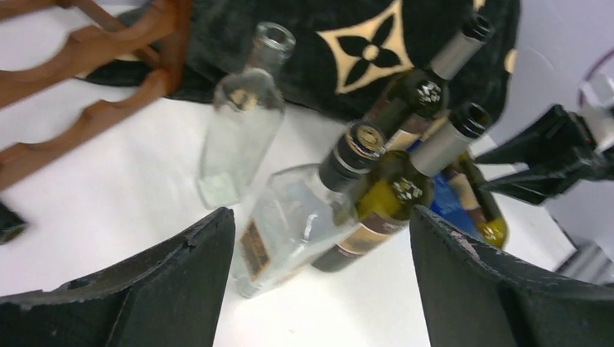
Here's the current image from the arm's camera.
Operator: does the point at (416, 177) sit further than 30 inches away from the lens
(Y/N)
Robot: N.
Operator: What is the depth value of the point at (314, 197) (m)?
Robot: Around 0.269 metres.
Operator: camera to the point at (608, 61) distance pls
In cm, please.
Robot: Around 63.6 centimetres.
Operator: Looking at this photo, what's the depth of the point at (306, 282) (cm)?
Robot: Around 45.7 centimetres.
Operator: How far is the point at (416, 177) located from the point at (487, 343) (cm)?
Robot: Around 24.9 centimetres.
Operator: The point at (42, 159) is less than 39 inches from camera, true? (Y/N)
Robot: Y.
